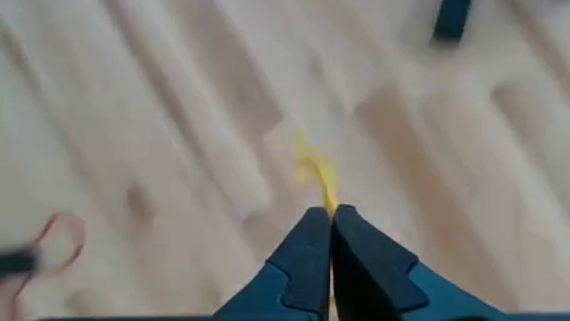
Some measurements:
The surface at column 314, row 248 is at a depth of 8 centimetres.
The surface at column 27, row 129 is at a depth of 39 centimetres.
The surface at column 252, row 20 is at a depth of 34 centimetres.
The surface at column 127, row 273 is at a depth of 38 centimetres.
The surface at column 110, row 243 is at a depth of 38 centimetres.
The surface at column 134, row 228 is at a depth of 38 centimetres.
